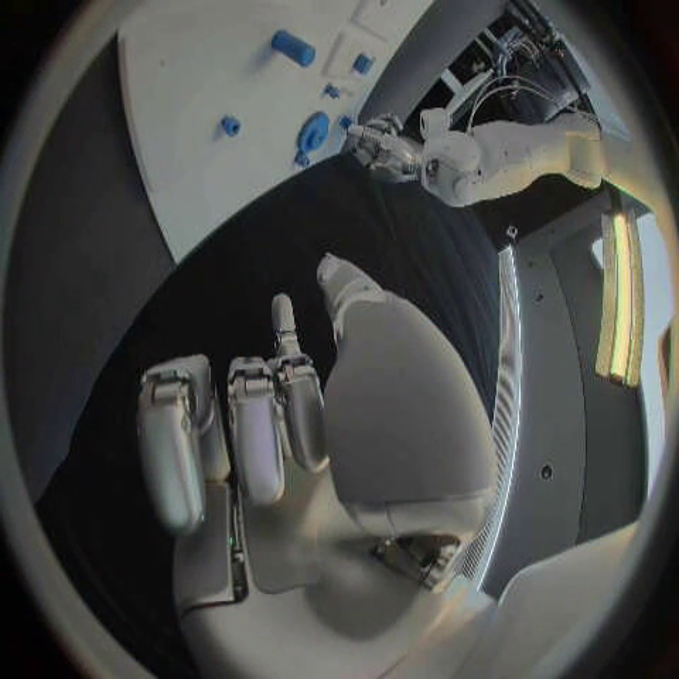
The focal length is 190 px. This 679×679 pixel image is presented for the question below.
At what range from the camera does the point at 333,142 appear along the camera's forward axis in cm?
30.5

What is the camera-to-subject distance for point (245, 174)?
19.7 centimetres

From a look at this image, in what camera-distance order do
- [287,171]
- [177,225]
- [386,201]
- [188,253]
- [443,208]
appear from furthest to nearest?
[443,208]
[386,201]
[287,171]
[188,253]
[177,225]

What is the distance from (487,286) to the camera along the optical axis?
1388 millimetres

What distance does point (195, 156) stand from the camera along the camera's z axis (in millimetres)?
114

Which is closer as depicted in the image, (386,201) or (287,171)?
(287,171)

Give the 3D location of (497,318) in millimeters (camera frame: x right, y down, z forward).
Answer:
(1521, -150, 1381)

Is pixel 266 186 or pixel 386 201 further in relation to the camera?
pixel 386 201

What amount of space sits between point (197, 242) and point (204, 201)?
5.6cm

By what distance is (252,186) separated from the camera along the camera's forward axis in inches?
9.00

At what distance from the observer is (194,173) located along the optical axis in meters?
0.128

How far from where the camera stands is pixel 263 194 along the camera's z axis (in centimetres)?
27.0

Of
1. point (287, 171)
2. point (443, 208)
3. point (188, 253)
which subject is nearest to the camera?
point (188, 253)

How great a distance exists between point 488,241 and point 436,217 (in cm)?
124.0

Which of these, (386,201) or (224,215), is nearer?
(224,215)

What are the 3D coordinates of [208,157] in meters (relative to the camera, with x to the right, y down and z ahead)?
(-0.123, -0.142, 0.128)

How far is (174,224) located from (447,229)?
1605 millimetres

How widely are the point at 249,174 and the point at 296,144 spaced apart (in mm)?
89

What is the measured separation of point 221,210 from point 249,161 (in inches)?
2.54

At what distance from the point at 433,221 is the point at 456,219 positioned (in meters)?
0.464

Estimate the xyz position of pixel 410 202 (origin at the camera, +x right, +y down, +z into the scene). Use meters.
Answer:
(0.495, -0.706, 1.052)

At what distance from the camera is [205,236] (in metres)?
0.216

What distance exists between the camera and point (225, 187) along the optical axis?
18.4 centimetres
